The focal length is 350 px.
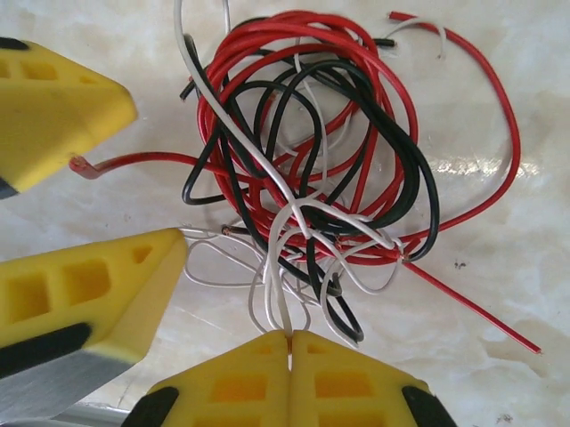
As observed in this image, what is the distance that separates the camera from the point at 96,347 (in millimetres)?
74

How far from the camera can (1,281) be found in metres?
0.076

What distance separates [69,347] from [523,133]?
189 mm

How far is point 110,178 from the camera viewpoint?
0.654 feet

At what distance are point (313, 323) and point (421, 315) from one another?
0.057m

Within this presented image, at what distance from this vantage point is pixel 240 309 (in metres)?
0.198

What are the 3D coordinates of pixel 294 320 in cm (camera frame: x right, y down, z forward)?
(0.5, 5.7, 19.3)

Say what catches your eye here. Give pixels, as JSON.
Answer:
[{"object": "cables", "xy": [306, 169]}]

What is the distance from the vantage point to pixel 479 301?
174 millimetres

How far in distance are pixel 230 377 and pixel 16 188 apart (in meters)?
0.115

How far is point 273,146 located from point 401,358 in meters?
0.130

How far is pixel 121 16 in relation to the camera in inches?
7.23

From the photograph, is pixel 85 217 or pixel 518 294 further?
pixel 85 217

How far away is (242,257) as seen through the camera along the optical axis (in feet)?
0.631

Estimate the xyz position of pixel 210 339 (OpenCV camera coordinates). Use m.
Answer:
(-0.043, 0.071, 0.204)

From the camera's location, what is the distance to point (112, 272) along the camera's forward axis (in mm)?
86

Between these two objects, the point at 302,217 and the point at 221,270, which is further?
the point at 221,270

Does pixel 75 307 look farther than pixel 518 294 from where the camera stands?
No
